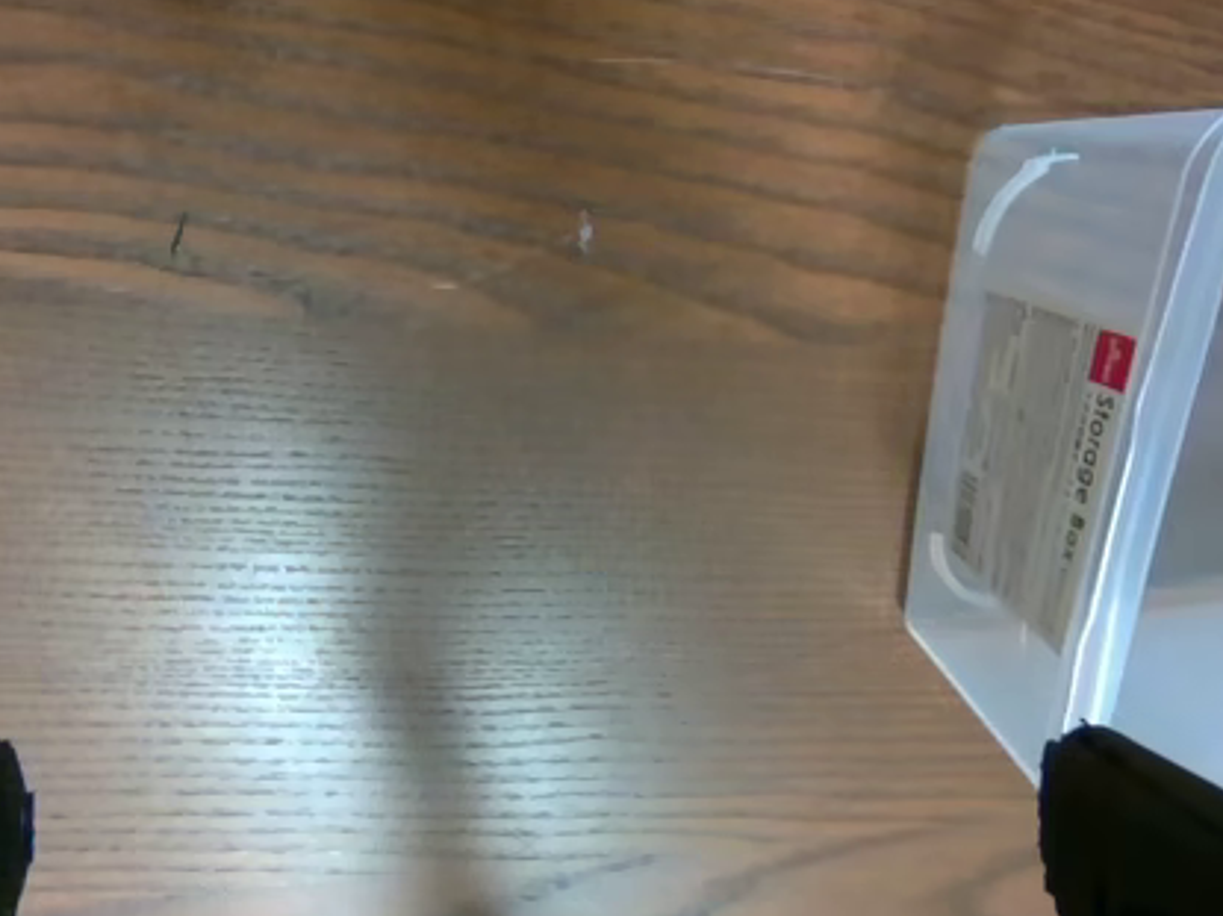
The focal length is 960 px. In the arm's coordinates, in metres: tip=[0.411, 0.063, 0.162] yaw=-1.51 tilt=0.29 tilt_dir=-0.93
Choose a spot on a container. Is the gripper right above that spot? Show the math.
Container: pixel (1203, 572)
Spot straight below the gripper: (409, 382)
Error right in the picture ≈ 0.284 m
Error up in the picture ≈ -0.084 m
Picture right, in the arm's axes = (cos(yaw), sin(yaw)) = (cos(-1.51), sin(-1.51)) = (0.061, -0.998)
Picture up, in the arm's axes = (-sin(yaw), cos(yaw)) = (0.998, 0.061)
Move = error right × picture right + error up × picture up = 0.284 × (0.061, -0.998) + (-0.084) × (0.998, 0.061) = (-0.067, -0.289) m
Target = tip + move = (0.411, 0.063) + (-0.067, -0.289) = (0.344, -0.226) m
Length of the move = √((-0.067)² + (-0.289)²) = 0.297 m
Lined up (within 0.02 m)? 0.297 ≥ 0.02, so no
